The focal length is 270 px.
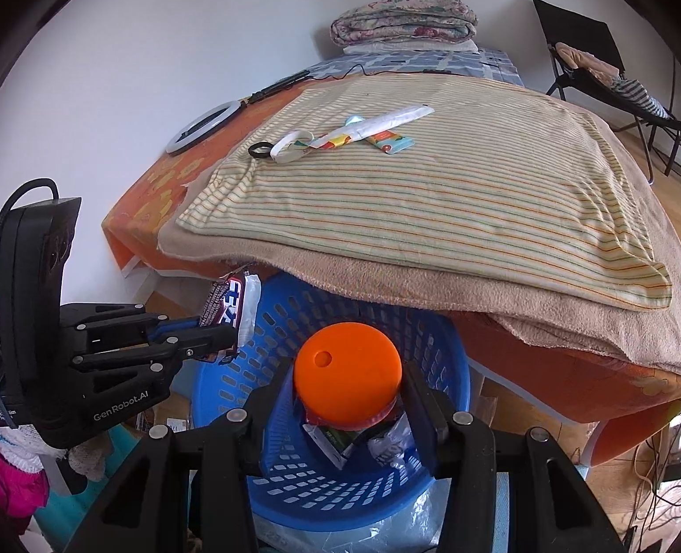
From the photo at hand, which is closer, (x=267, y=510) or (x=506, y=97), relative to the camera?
(x=267, y=510)

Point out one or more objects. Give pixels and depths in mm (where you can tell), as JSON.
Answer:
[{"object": "round orange lid", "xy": [347, 376], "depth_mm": 103}, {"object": "beige blanket", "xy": [388, 278], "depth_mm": 180}, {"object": "ring light", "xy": [203, 126]}]

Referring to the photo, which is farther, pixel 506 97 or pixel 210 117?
pixel 210 117

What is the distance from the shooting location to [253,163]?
1.016 feet

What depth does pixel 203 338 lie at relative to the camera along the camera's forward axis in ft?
0.50

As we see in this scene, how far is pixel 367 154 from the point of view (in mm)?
267

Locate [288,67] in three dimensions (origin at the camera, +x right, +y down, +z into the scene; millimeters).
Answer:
(-256, -1016, 1007)

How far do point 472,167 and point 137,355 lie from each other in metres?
0.29

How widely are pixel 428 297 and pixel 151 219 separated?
445 mm

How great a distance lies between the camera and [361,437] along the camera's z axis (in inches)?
13.61

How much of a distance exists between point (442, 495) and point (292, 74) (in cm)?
157.3

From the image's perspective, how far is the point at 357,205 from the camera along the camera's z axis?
0.22 m

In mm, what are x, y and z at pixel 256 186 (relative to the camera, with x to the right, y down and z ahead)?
(-94, -103, 284)

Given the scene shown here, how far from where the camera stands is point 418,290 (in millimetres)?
168

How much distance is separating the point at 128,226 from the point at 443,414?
0.59m

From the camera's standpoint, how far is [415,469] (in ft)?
0.57

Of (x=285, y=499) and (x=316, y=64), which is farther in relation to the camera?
(x=316, y=64)

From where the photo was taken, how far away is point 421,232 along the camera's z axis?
19.1 cm
